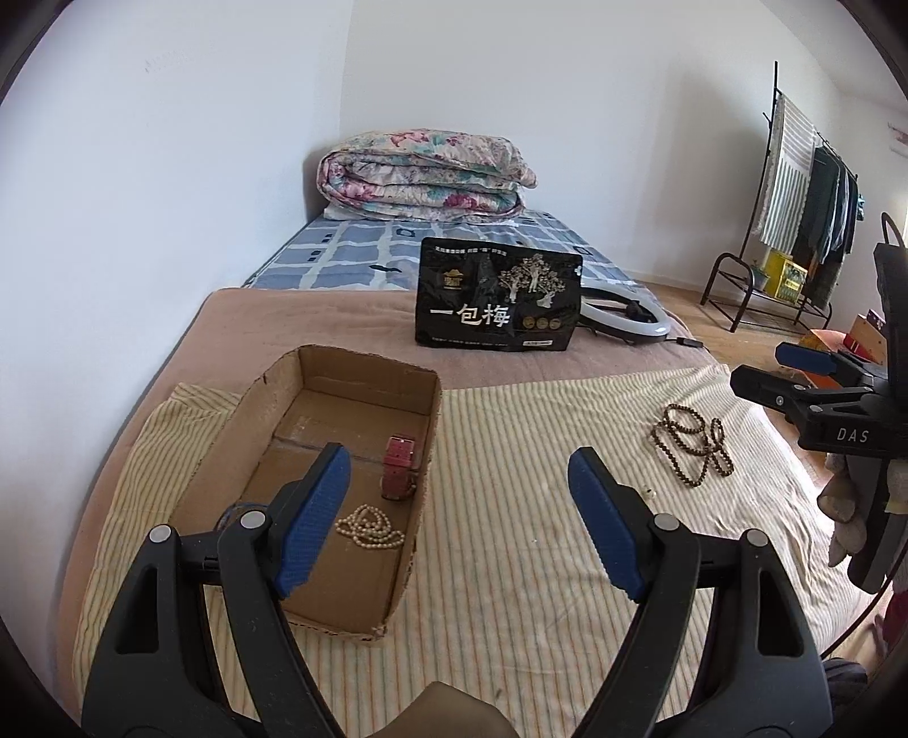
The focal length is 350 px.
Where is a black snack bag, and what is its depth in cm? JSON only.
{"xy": [490, 296], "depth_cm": 47.4}
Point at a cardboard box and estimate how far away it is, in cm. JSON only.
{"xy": [319, 395], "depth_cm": 37.1}
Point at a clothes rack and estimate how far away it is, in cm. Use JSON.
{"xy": [742, 282], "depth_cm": 148.8}
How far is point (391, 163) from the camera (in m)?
0.99
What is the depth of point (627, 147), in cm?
141.3
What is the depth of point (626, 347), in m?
0.56
